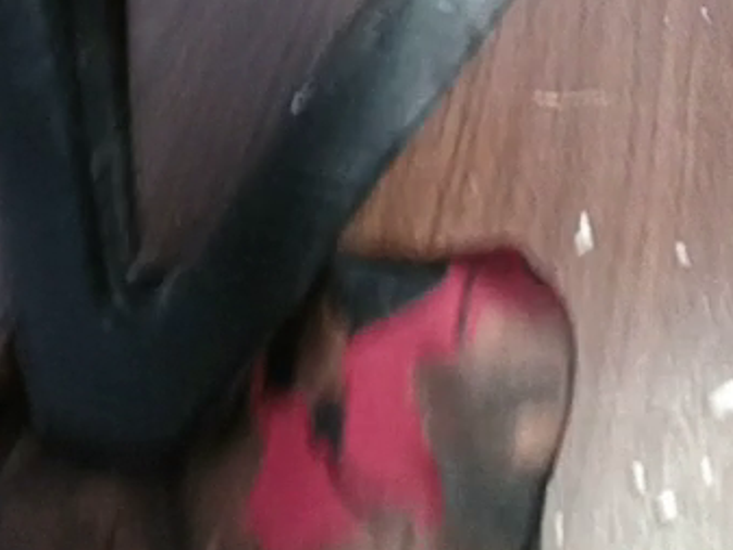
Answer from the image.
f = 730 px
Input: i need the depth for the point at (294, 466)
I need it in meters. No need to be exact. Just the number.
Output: 0.06
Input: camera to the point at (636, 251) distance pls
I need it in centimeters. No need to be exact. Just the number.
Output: 14
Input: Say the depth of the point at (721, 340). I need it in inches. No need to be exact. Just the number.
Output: 5
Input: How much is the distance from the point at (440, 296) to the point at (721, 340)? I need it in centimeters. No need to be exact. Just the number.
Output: 8
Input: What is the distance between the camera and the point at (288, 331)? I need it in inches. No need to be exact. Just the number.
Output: 3
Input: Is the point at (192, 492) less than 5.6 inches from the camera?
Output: yep
